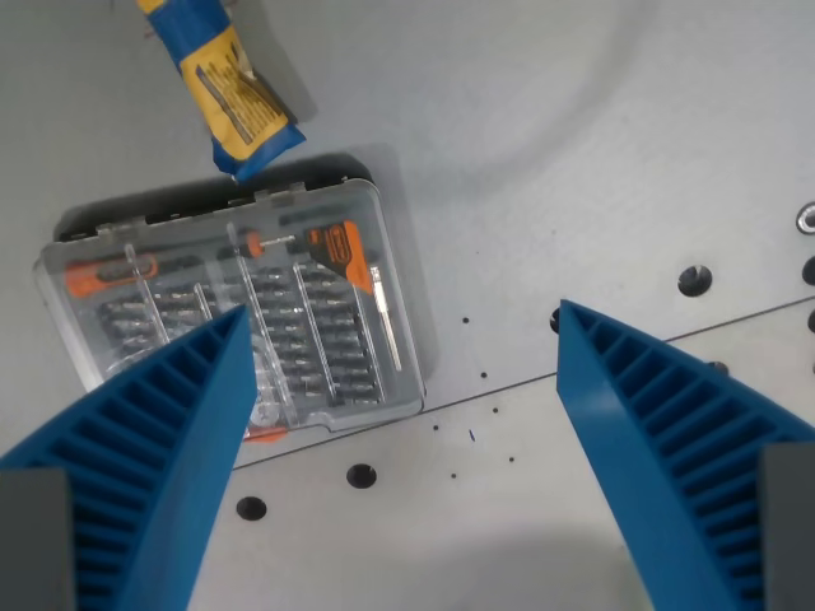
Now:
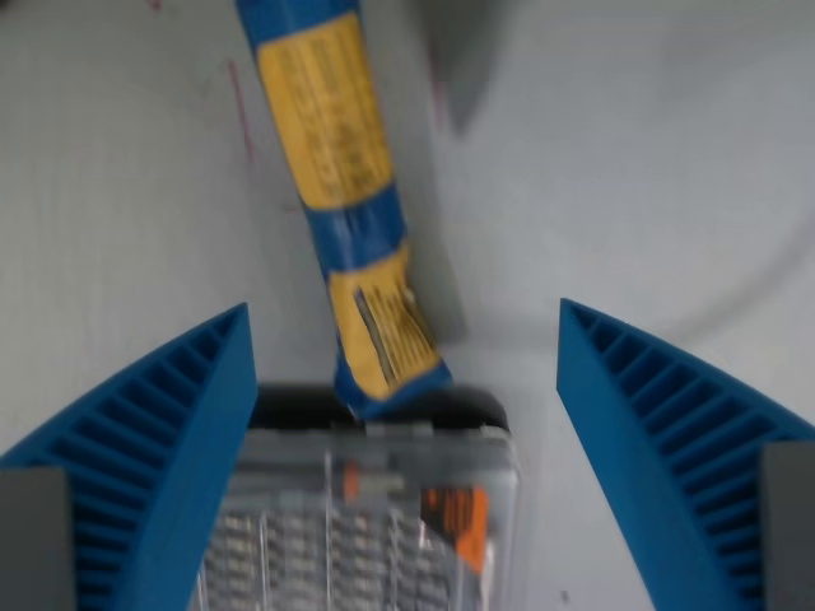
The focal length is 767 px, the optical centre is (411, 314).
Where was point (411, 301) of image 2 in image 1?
[249, 75]
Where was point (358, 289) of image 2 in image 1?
[197, 67]
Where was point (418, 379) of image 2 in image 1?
[272, 139]
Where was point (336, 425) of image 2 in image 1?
[233, 203]
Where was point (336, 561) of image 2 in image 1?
[266, 316]
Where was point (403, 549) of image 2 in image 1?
[313, 294]
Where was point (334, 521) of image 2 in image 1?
[253, 281]
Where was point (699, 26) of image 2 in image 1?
out of view
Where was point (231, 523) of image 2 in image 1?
[176, 298]
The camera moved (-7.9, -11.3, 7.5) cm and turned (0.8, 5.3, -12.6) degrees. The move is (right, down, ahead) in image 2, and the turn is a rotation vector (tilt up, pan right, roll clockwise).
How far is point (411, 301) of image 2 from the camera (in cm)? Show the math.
In image 1: (249, 75)
Lens distortion: small
Corrected for the turn = (249, 75) rotated by (-0.8, -5.3, 12.6) degrees = (231, 44)
Shift in y = 44 - 301 = -257 px
Pixels from centre = 44 - 314 = -270 px
Depth = (focal length * move down - pixels from centre * move ahead) / shift = (767 * (-11.3) - (-270) * 7.5) / (-257) = (-8667.1 - (-2025)) / (-257) = -6642.1 / (-257) = 25.8 cm
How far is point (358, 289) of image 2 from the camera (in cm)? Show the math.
In image 1: (197, 67)
Lens distortion: small
Corrected for the turn = (197, 67) rotated by (-0.8, -5.3, 12.6) degrees = (180, 23)
Shift in y = 23 - 289 = -266 px
Pixels from centre = 23 - 314 = -291 px
Depth = (focal length * move down - pixels from centre * move ahead) / shift = (767 * (-11.3) - (-291) * 7.5) / (-266) = (-8667.1 - (-2182.5)) / (-266) = -6484.6 / (-266) = 24.4 cm
